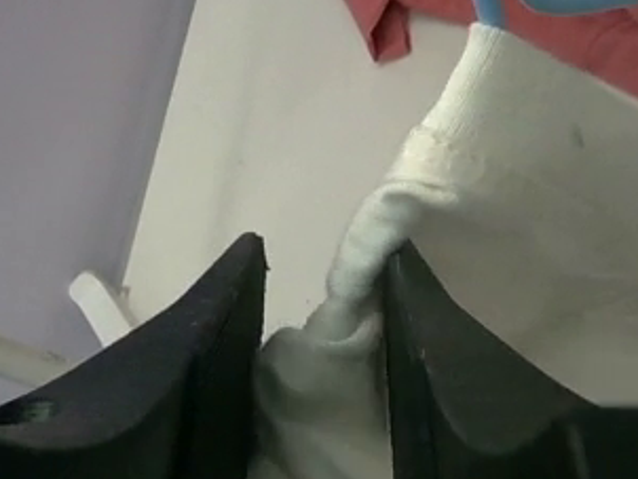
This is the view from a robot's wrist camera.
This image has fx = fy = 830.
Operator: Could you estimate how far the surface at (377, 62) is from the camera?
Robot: ~681 mm
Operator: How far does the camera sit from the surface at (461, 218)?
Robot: ~135 mm
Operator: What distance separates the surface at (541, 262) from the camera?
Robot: ~152 mm
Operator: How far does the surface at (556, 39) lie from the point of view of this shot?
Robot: ~556 mm
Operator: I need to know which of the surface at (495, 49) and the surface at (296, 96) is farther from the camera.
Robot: the surface at (296, 96)
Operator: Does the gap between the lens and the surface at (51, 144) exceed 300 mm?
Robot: yes
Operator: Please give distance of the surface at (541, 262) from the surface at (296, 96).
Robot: ~593 mm
